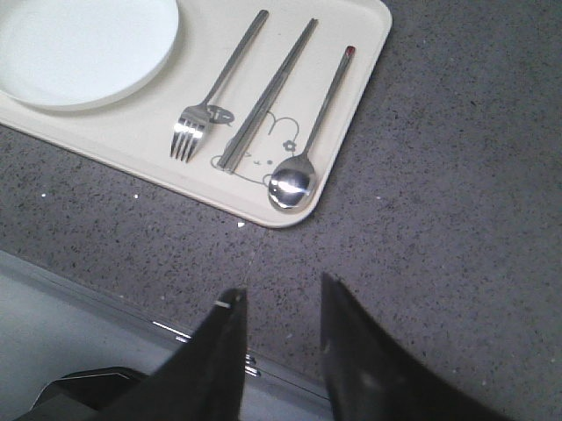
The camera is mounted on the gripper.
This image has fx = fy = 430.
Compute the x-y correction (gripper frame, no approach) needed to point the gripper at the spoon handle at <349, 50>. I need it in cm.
It's 6.3cm right and 6.0cm up.

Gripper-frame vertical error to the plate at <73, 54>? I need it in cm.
It's 5.5cm up in the gripper's frame.

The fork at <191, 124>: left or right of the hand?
Left.

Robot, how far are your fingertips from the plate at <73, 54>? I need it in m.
About 0.392m from the plate at <73, 54>.

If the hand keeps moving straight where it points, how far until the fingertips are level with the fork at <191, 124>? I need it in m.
The fork at <191, 124> is 0.273m ahead.

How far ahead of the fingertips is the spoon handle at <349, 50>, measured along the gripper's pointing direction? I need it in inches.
Approximately 13.5in.

